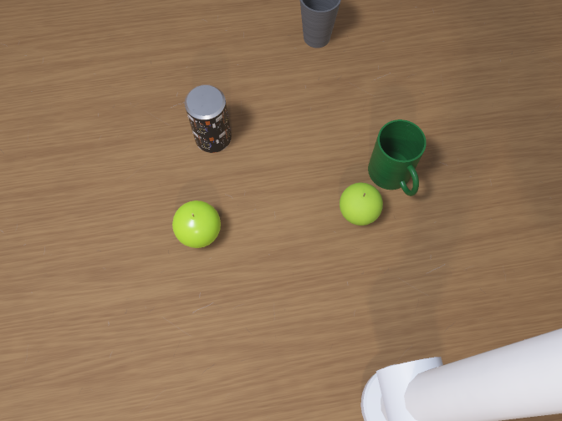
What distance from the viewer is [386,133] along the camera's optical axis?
0.923 m

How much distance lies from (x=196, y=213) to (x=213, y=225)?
33 mm

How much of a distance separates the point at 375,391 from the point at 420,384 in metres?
0.169

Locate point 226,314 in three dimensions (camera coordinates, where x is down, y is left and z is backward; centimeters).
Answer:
(16.6, 8.8, -88.5)

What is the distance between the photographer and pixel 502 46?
1081 mm

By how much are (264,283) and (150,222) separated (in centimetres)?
22.2

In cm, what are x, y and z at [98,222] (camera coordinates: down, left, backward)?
(2.0, 31.0, -94.4)

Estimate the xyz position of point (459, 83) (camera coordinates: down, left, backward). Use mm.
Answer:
(-242, -341, -1048)

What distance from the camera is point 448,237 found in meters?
0.933

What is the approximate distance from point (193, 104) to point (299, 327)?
39.3 cm

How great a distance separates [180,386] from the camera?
2.771ft

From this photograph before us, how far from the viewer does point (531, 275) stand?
2.979 feet

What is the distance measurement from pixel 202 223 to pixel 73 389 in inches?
12.48

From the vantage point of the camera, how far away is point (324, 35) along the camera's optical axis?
1043mm

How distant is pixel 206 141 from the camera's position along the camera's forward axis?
0.951m

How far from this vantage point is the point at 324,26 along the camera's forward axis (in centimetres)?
101.2

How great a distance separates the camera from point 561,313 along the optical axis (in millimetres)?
884
